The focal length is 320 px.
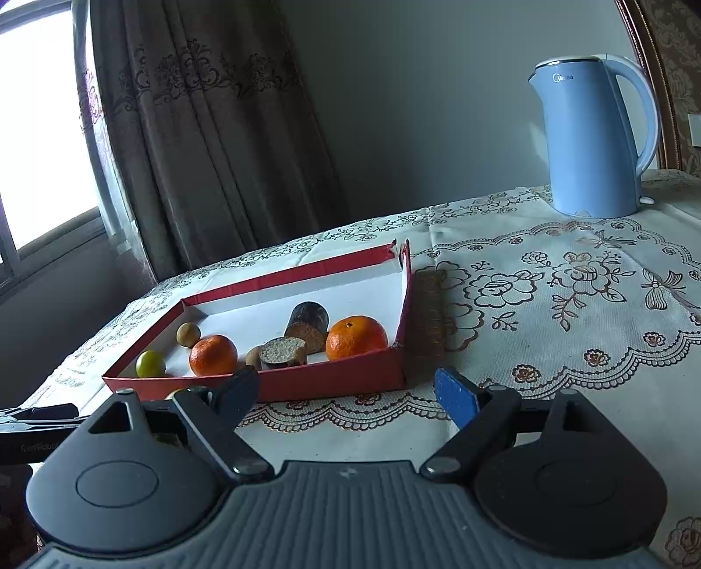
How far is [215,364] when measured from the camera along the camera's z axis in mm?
260

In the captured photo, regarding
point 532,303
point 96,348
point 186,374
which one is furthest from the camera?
point 96,348

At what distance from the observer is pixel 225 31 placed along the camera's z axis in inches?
35.54

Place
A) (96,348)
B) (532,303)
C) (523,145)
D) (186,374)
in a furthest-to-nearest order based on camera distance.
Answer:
1. (523,145)
2. (96,348)
3. (186,374)
4. (532,303)

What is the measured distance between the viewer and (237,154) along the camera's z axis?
0.961 meters

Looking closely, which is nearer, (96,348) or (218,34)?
(96,348)

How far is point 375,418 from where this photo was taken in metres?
0.190

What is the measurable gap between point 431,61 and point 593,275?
100.1 centimetres

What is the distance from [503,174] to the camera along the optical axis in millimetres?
937

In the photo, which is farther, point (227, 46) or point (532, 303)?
point (227, 46)

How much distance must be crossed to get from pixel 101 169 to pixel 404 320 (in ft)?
3.253

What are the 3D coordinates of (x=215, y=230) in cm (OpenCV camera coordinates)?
(-39.9, -18.6, 93.2)

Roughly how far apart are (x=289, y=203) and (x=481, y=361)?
1136 mm

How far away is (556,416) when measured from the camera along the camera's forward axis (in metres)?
0.069

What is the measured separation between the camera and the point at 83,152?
71.6 cm

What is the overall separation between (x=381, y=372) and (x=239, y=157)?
3.235 ft

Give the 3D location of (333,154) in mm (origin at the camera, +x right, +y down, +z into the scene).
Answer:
(-55, -579, 1298)

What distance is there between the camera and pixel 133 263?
0.808 metres

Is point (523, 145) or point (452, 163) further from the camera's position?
point (452, 163)

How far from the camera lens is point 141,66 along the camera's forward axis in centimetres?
63.1

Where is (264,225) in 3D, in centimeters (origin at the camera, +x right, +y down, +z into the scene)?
(-27.5, -22.2, 106.4)

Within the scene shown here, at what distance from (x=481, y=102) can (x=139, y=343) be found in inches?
42.84

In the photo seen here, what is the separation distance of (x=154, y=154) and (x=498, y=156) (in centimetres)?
104.2
